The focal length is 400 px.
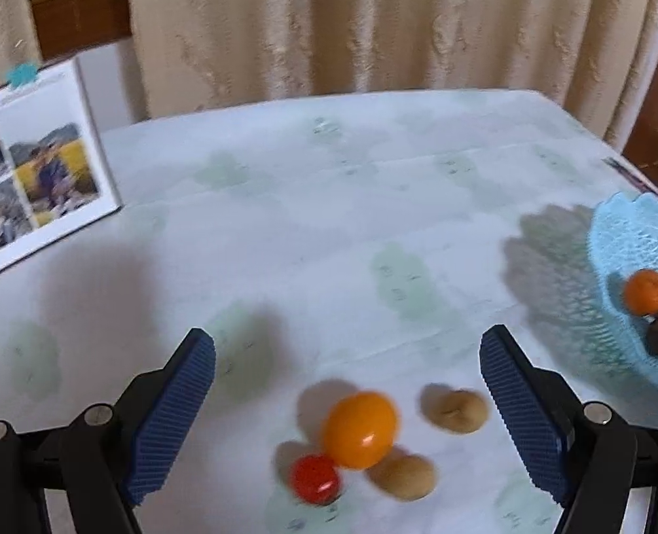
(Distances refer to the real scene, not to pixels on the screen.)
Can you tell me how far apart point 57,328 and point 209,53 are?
0.489 m

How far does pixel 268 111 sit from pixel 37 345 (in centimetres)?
31.6

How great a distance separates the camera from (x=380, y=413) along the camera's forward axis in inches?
7.48

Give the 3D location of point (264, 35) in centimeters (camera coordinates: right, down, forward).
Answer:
(-9.5, -32.0, 49.2)

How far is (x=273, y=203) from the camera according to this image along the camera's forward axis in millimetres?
335

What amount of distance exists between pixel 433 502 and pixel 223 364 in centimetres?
14.6

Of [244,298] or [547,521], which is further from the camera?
[244,298]

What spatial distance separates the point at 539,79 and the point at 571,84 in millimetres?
122

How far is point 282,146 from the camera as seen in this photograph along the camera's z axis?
38.8cm

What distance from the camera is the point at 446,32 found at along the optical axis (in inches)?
22.41

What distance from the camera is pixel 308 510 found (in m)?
0.182

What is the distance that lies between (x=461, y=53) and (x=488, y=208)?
1.857ft

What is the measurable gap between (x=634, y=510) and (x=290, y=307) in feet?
0.886

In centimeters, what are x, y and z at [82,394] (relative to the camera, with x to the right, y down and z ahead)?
(-15.6, 8.5, 21.2)

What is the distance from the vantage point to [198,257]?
0.962 ft

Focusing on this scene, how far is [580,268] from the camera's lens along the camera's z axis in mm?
295

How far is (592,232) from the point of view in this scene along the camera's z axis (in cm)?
24.2

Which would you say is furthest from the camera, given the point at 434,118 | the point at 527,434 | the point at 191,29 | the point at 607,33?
the point at 607,33

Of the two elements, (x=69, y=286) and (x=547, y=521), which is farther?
(x=69, y=286)

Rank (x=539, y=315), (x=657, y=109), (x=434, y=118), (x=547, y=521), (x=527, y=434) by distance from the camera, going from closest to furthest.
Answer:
(x=527, y=434) → (x=547, y=521) → (x=539, y=315) → (x=434, y=118) → (x=657, y=109)

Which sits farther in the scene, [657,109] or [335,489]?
[657,109]

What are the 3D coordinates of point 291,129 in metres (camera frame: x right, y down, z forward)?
(-0.040, -0.144, 0.405)

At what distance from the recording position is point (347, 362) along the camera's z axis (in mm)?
242
